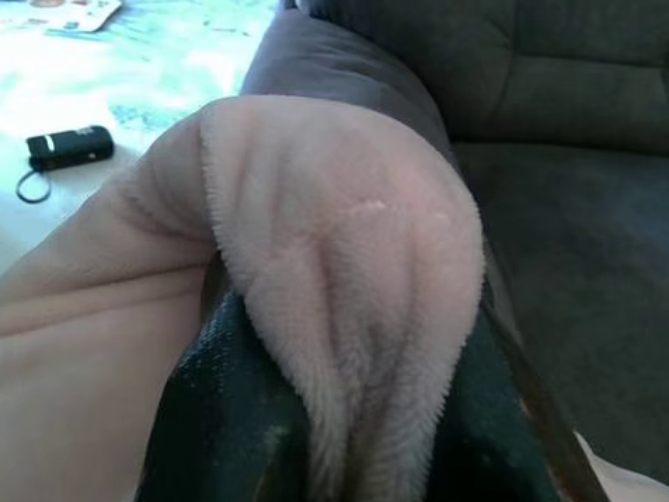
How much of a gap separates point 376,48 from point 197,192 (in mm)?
735

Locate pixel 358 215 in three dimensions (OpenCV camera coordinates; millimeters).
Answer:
(2, -4, 61)

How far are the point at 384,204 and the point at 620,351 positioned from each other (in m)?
0.563

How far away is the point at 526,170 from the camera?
0.799 m

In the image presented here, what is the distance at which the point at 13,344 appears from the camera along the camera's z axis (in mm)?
109

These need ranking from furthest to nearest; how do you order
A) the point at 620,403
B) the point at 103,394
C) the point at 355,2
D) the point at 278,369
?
1. the point at 355,2
2. the point at 620,403
3. the point at 103,394
4. the point at 278,369

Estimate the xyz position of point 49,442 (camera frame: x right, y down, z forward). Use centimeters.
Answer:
(-5.2, 3.5, 10.1)

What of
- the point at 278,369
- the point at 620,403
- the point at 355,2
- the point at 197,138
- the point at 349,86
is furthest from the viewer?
the point at 355,2

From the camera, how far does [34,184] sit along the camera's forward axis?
0.789 m

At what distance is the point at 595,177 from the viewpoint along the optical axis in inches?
31.51

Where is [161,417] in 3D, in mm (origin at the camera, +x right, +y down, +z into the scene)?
(-18, 17, 59)

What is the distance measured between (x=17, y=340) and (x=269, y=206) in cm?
7.4

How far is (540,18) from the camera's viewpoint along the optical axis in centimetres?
78.8

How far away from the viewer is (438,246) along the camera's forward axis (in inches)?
2.42

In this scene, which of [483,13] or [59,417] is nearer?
[59,417]

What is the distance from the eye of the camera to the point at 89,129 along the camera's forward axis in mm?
868

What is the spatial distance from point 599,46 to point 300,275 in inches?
35.31

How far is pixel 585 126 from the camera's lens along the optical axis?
85.6 centimetres

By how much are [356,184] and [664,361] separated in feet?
1.910

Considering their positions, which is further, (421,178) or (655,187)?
(655,187)

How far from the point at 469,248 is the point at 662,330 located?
23.32 inches

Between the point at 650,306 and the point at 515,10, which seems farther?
the point at 515,10

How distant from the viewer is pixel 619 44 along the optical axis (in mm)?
820
